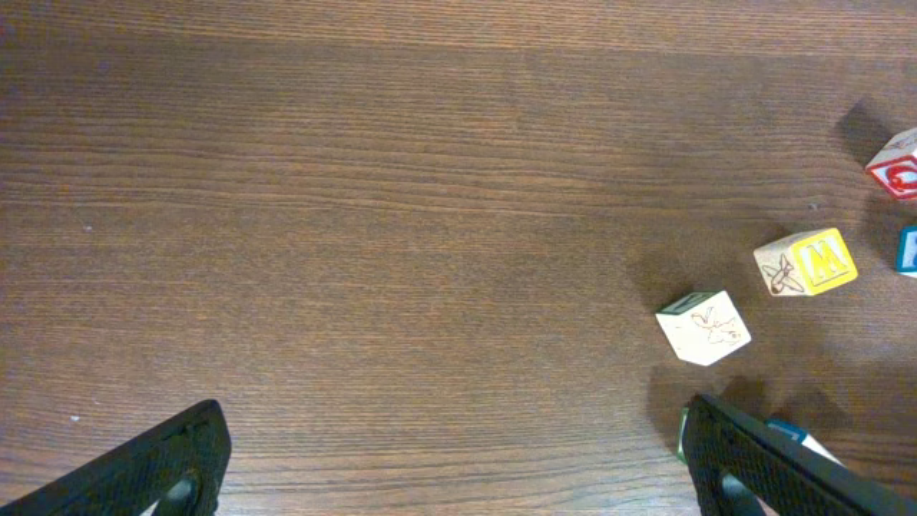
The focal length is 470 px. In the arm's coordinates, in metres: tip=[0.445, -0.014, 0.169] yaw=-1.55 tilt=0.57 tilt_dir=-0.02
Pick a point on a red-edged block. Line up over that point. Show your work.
Red-edged block: pixel (893, 165)
Spot straight below the gripper: (450, 351)
Gap right in the image ≈ 0.262 m
Gap up in the image ≈ 0.112 m
Image right, in the arm's axes = (cos(yaw), sin(yaw)) = (cos(-1.55), sin(-1.55)) = (0.021, -1.000)
Image up, in the arm's axes = (-sin(yaw), cos(yaw)) = (1.000, 0.021)
Move = gap right × image right + gap up × image up = 0.262 × (0.021, -1.000) + 0.112 × (1.000, 0.021) = (0.118, -0.260) m
Goal = tip + move = (0.445, -0.014) + (0.118, -0.260) = (0.563, -0.274) m
Length of the move = √(0.118² + (-0.260)²) = 0.286 m
Lined up before moving (within 0.02 m)? 0.286 ≥ 0.02, so no
